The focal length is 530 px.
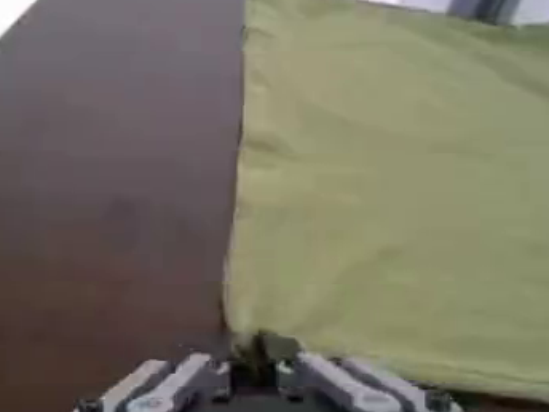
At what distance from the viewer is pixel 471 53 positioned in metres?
0.558

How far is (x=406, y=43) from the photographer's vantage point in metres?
0.548

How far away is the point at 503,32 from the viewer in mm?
619

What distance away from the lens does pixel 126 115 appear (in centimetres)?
35.8

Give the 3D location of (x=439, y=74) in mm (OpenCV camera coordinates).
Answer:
(150, -121, 504)

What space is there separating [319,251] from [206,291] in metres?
0.069

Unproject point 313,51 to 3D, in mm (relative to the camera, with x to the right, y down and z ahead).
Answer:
(35, -140, 493)

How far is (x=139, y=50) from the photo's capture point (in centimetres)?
43.9

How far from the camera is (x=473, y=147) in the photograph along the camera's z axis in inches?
16.14

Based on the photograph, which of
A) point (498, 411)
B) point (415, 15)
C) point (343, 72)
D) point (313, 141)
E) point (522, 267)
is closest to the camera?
point (498, 411)

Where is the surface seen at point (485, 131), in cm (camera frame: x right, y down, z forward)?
(16.6, -5.8, 43.4)

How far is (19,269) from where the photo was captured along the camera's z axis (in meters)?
0.240

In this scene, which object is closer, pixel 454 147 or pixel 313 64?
pixel 454 147

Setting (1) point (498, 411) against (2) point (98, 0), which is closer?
(1) point (498, 411)

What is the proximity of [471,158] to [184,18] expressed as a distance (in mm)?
293

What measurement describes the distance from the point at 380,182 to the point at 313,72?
15.2 cm

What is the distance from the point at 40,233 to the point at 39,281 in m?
0.033

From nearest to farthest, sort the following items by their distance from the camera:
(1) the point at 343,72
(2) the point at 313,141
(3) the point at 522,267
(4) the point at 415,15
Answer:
(3) the point at 522,267, (2) the point at 313,141, (1) the point at 343,72, (4) the point at 415,15

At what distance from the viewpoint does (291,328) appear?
0.245 meters

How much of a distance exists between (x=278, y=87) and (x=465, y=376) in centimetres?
26.7

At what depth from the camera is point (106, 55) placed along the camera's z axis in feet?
1.381

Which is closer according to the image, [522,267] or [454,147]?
[522,267]

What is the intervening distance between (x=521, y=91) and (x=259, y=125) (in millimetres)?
273
